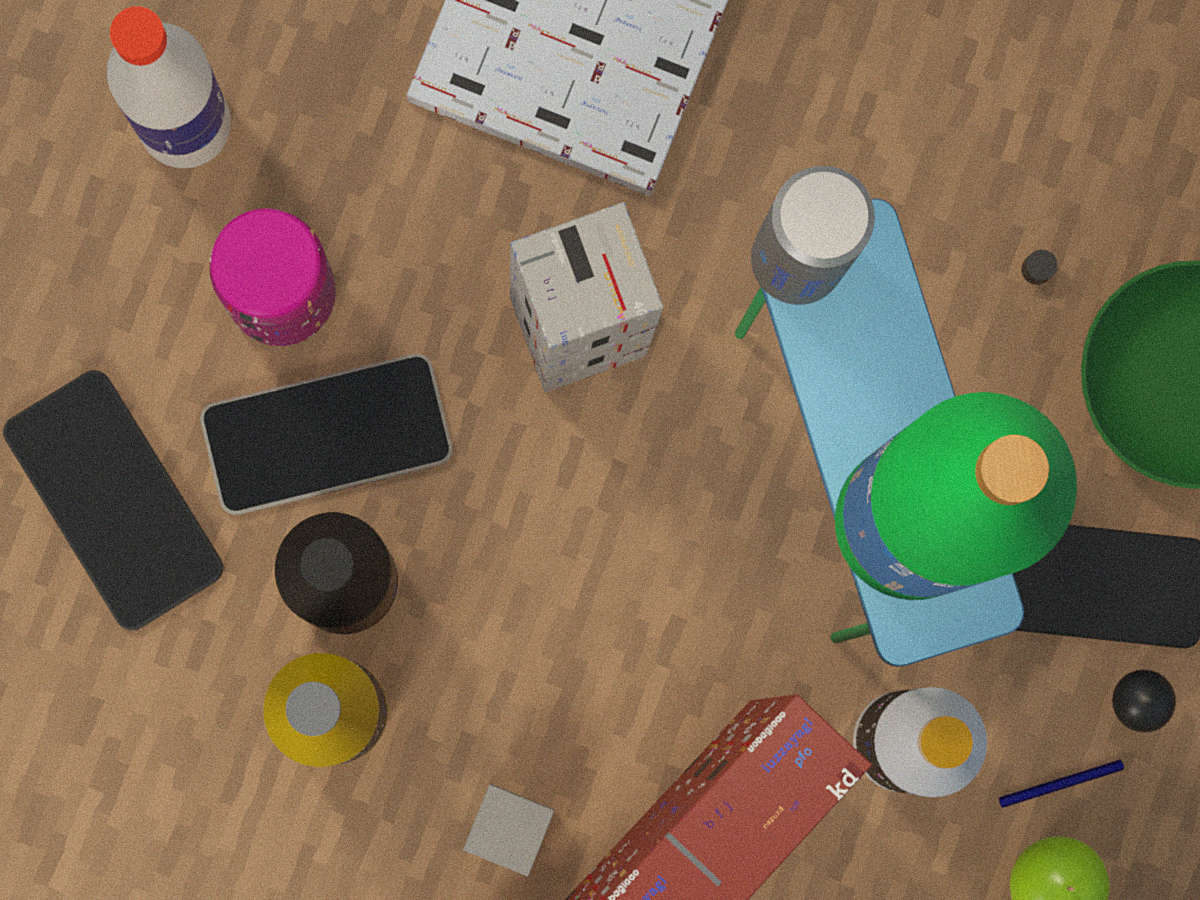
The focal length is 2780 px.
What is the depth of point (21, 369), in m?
1.769
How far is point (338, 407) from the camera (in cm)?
176.5
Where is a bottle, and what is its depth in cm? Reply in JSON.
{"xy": [324, 710], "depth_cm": 154.8}
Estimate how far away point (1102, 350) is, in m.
1.778
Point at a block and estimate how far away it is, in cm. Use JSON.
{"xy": [509, 829], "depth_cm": 170.7}
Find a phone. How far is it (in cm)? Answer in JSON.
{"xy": [326, 434], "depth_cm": 176.3}
